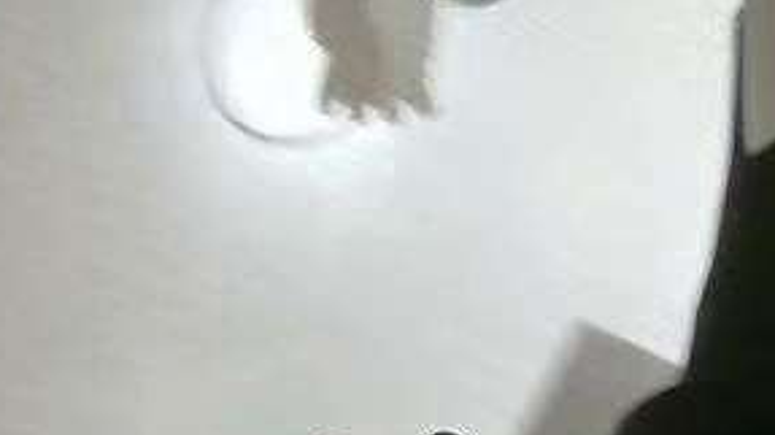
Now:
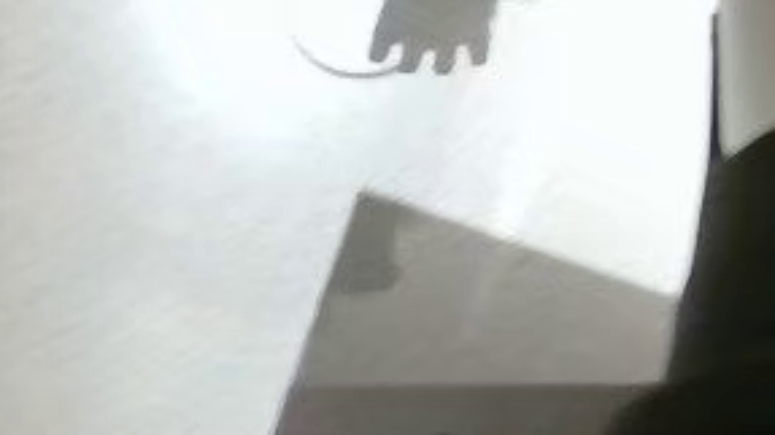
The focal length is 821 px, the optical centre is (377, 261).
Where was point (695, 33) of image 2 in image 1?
out of view
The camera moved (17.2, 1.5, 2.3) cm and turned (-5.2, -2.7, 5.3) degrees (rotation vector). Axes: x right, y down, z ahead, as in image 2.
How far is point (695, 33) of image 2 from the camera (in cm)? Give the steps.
Match in image 1: out of view, so can't triangulate
Estimated depth ≈ 50.5 cm
